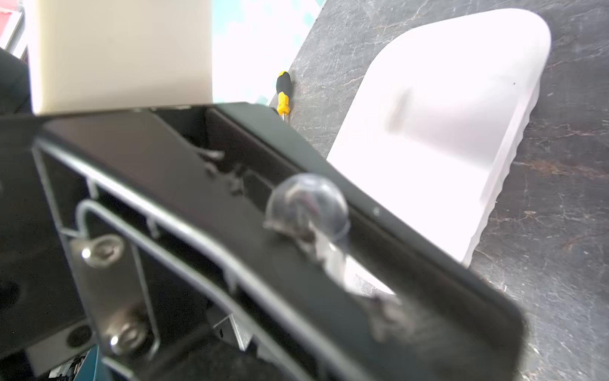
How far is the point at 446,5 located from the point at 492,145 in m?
0.219

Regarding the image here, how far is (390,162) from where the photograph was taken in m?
0.312

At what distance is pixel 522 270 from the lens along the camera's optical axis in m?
0.202

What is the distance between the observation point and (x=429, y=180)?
0.273 m

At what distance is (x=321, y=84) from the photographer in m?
0.482

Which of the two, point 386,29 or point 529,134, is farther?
point 386,29

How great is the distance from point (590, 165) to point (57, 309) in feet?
1.027

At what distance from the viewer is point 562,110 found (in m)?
0.216

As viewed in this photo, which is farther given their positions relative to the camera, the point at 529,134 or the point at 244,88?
the point at 244,88

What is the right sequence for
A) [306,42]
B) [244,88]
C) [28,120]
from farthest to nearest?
[244,88], [306,42], [28,120]

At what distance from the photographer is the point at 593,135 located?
0.198 metres

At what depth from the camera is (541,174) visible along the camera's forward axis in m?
0.212

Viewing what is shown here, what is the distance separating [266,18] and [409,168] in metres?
0.538

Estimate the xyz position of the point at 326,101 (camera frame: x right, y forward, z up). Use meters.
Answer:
(0.039, 0.454, 0.152)

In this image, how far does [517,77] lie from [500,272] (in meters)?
0.173

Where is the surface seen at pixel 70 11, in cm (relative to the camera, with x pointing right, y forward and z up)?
(-5.5, 5.7, 3.9)

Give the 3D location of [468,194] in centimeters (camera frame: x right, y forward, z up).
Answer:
(15.8, 24.3, -0.3)

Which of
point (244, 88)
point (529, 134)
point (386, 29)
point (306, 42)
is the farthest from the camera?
point (244, 88)

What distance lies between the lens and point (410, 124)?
0.310m

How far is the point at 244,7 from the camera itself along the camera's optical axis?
0.576m

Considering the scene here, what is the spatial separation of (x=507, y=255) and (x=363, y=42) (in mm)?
377

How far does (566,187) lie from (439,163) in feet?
0.321
